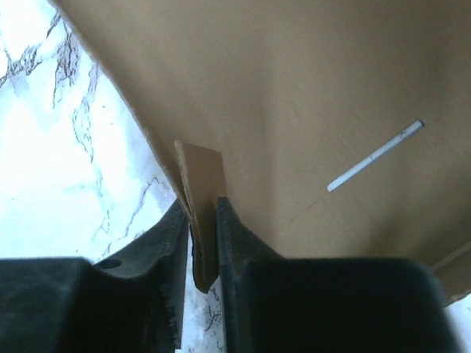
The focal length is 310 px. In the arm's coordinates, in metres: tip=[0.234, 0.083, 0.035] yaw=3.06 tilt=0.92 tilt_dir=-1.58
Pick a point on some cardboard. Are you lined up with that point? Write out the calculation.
Cardboard: at (290, 71)
Spot straight below the gripper: (205, 204)
Offset right in the picture ≈ 0.044 m
Offset up in the picture ≈ 0.069 m
Picture right, in the arm's axes = (cos(yaw), sin(yaw)) = (cos(3.06), sin(3.06)) = (-0.997, 0.082)
Picture up, in the arm's axes = (-sin(yaw), cos(yaw)) = (-0.082, -0.997)
Move = offset right · picture right + offset up · picture up = 0.044 · (-0.997, 0.082) + 0.069 · (-0.082, -0.997) = (-0.050, -0.065) m
New position = tip + move = (0.234, 0.083) + (-0.050, -0.065) = (0.184, 0.018) m
Distance to move = √((-0.050)² + (-0.065)²) = 0.082 m
Lined up (within 0.02 m)? 0.082 ≥ 0.02, so no
